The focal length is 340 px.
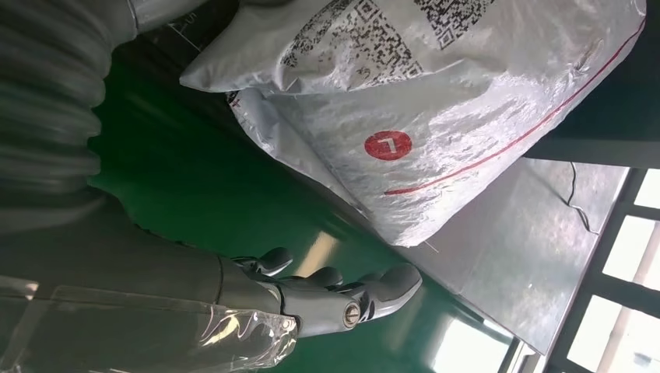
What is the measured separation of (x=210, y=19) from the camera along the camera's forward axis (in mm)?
146

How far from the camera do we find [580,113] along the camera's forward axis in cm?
28.1

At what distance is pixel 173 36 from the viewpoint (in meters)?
0.140

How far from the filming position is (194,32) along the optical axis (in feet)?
0.471

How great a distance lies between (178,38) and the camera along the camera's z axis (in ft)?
0.462

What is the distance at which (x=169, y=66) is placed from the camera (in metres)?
0.145
